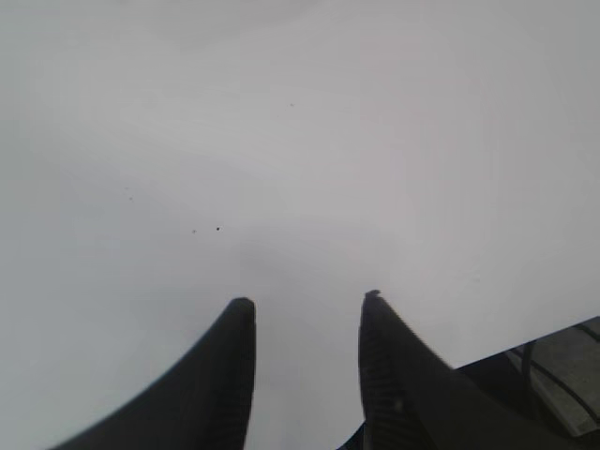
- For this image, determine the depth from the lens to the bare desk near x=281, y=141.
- About 26cm from the camera.
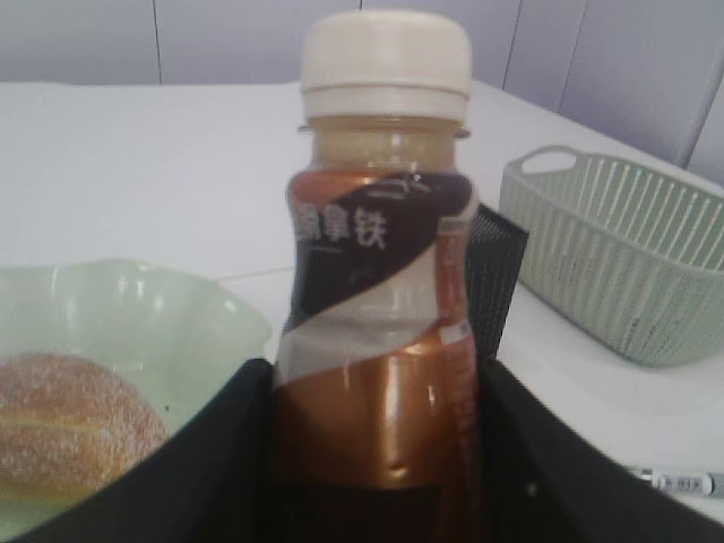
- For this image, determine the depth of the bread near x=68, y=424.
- About 24cm from the camera.
